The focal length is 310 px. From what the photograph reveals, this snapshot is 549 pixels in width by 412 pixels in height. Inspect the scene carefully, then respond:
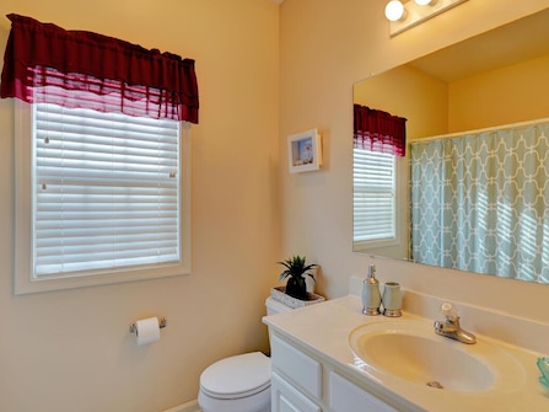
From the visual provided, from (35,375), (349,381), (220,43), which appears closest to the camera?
(349,381)

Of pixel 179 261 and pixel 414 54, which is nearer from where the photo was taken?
pixel 414 54

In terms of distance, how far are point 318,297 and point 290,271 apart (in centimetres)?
23

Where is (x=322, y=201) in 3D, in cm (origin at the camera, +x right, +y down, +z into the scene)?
(30, -3, 185)

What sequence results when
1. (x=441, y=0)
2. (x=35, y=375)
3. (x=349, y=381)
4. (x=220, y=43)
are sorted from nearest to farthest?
(x=349, y=381) < (x=441, y=0) < (x=35, y=375) < (x=220, y=43)

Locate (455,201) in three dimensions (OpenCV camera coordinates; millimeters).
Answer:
(739, -19, 1188)

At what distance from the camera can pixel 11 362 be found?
1.63 m

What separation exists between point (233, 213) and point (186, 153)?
48 centimetres

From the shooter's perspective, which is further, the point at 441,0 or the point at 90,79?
the point at 90,79

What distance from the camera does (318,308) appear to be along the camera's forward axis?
4.64 feet

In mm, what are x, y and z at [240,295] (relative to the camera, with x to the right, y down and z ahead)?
(-212, 605, 2163)

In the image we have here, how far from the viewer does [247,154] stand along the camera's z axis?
2.17 m

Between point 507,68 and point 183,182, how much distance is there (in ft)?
5.56

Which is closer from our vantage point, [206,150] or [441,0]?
[441,0]

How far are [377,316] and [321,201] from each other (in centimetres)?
77

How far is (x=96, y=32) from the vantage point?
176 centimetres

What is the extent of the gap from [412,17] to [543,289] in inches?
46.8

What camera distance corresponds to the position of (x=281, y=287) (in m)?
2.12

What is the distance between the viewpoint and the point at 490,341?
1.00 m

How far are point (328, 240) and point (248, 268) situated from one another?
25.9 inches

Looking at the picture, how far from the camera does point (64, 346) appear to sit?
1.72 meters

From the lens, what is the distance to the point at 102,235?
179 cm

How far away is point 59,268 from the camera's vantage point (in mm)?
1699
